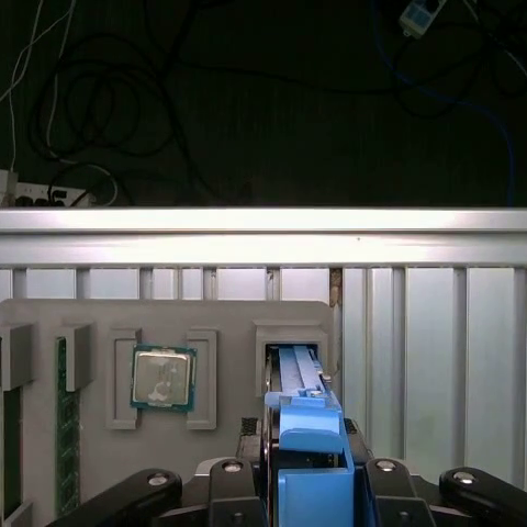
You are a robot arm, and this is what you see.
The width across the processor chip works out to 3.6cm.
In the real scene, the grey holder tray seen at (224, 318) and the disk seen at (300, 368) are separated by 9.1cm, point to point.
